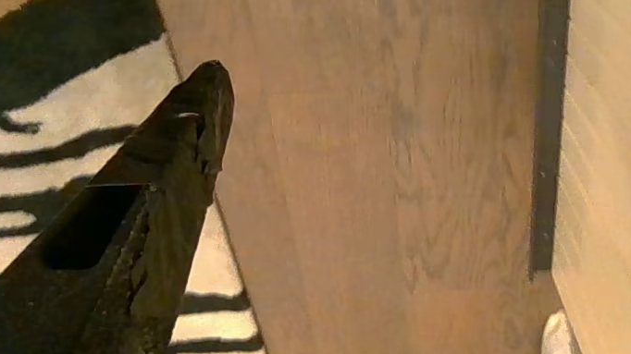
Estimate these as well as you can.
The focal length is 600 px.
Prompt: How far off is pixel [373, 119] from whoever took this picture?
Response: It's about 64.6 cm away.

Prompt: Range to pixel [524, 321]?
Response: Maybe 80.0 cm.

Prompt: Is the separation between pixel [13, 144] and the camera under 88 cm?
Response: Yes

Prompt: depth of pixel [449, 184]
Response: About 68.5 cm.

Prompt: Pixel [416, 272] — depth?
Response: Roughly 75.9 cm.

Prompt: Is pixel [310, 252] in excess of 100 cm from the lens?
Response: No

